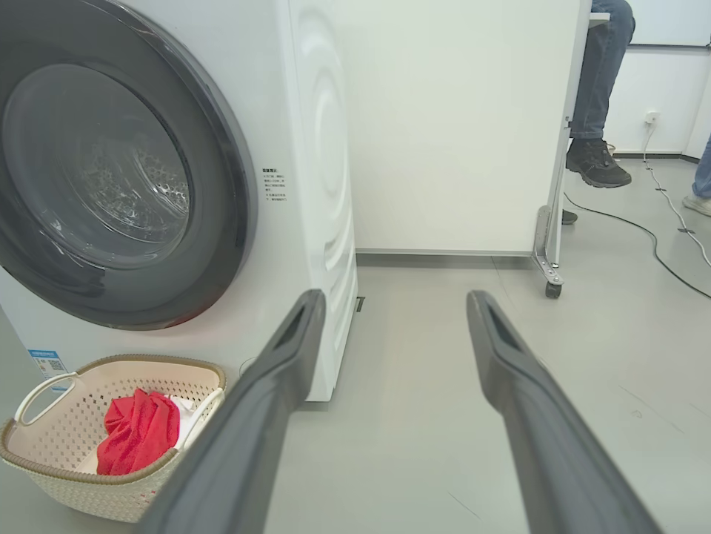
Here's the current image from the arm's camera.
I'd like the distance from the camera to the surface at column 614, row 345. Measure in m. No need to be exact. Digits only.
0.79

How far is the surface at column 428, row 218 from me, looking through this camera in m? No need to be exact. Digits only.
1.09

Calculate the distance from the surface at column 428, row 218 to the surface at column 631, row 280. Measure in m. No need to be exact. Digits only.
0.66

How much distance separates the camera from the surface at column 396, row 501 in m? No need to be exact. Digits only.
0.51

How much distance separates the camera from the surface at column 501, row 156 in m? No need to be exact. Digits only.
0.95

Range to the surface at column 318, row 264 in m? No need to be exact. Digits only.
0.60

